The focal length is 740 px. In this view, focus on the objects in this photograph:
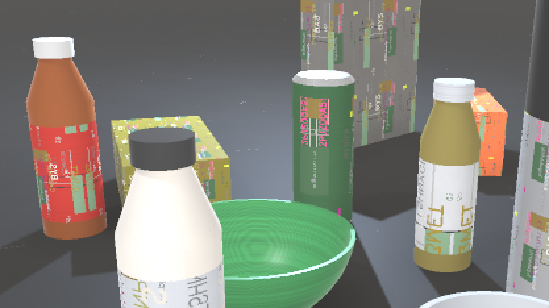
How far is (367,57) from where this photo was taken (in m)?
0.891

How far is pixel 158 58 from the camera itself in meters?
1.583

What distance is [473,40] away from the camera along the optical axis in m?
1.901

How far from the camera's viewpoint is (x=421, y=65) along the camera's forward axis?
4.973 feet

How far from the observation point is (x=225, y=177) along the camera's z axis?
655 mm

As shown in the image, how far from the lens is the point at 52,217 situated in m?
0.639

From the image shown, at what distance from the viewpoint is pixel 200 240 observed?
346 millimetres
